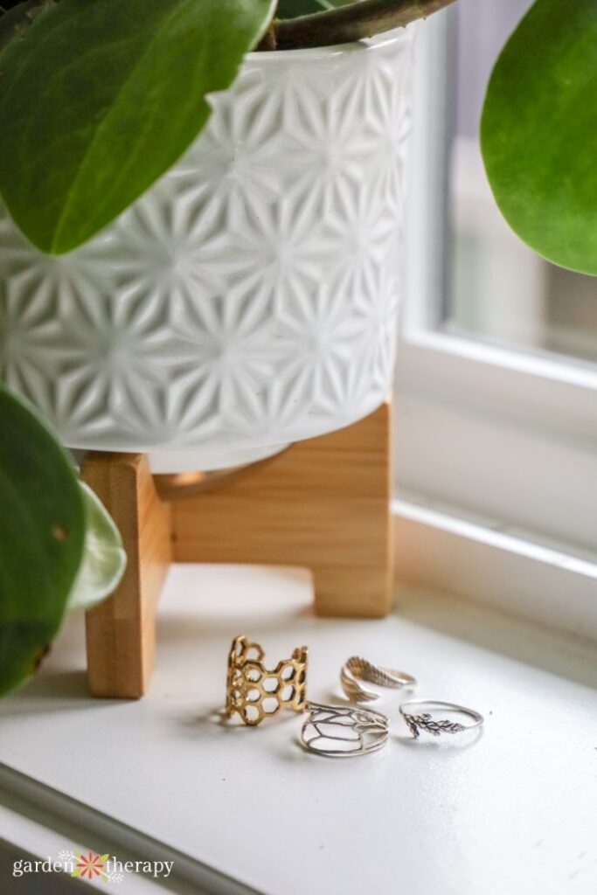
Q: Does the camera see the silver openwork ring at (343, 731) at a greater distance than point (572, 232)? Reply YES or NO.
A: YES
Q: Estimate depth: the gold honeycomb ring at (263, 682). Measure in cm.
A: 46.9 centimetres
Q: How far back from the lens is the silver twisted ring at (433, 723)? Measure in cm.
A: 45.4 centimetres
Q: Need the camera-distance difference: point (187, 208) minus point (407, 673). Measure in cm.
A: -7.5 centimetres
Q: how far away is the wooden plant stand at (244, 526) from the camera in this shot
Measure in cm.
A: 50.6 centimetres
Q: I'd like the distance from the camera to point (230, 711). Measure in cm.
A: 46.1 centimetres
